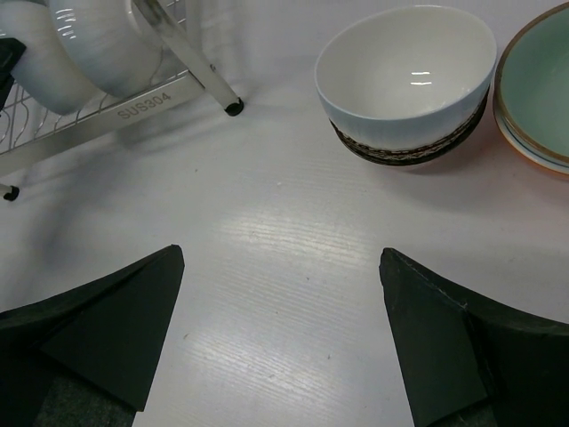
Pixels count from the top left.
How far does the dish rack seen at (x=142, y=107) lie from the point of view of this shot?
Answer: 37.3 centimeters
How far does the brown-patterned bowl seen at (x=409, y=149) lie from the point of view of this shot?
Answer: 23.8 centimeters
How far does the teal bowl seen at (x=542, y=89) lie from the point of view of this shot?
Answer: 27.5 centimeters
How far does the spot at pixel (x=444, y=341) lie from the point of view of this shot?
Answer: 8.6 centimeters
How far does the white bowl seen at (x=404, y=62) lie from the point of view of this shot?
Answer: 26.4 centimeters
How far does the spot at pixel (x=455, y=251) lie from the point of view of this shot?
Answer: 28.0 centimeters
